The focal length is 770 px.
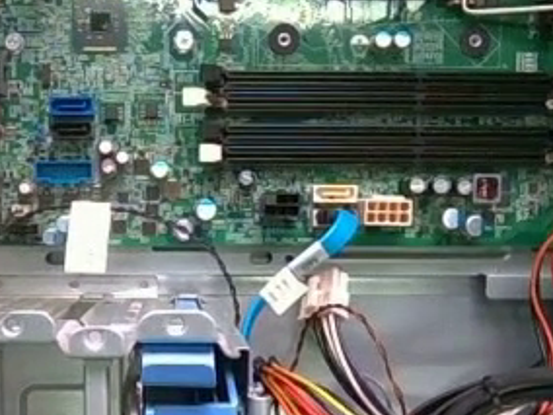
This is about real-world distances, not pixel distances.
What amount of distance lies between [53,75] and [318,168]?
0.110 m

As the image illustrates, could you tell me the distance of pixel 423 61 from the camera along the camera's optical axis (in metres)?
0.321

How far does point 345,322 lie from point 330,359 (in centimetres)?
2.5

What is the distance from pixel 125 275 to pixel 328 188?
0.088 metres

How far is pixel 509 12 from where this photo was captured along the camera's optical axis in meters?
0.325

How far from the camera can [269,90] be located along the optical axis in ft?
1.011

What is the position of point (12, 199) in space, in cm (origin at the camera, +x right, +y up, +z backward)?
(-10.4, 0.4, -29.8)

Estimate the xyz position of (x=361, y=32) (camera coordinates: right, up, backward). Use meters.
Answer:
(0.032, 0.067, -0.319)

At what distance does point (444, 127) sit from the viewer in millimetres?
317

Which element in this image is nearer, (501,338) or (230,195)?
(230,195)

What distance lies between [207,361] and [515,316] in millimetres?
207

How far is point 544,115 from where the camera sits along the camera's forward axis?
12.72 inches

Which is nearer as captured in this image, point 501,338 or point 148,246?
point 148,246

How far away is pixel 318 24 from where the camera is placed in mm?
317

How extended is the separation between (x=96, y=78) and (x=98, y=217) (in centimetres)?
7.9

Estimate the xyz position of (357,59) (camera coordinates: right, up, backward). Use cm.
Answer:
(3.0, 5.7, -31.8)

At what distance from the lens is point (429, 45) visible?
322 mm

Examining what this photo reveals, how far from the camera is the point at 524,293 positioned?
33.0 centimetres

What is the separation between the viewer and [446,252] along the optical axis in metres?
0.331

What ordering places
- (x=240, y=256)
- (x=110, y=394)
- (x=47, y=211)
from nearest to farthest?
(x=110, y=394), (x=47, y=211), (x=240, y=256)

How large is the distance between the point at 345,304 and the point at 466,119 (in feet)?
0.283

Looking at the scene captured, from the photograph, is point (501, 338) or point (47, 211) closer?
point (47, 211)

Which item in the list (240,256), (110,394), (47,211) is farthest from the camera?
(240,256)
